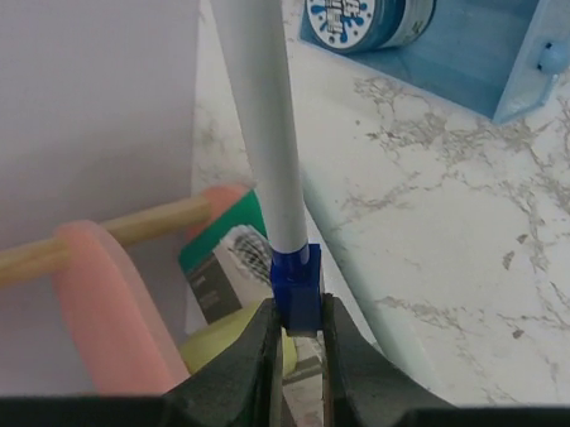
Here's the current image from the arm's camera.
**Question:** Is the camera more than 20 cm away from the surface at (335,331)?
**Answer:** no

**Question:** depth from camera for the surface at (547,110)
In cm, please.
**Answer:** Estimated at 32.7 cm.

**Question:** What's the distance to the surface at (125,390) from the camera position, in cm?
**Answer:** Depth: 45.8 cm.

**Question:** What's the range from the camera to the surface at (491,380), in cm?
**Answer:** It's 40.4 cm away.

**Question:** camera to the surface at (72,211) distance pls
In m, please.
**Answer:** Around 0.542 m.

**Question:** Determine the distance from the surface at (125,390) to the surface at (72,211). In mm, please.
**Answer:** ~203 mm

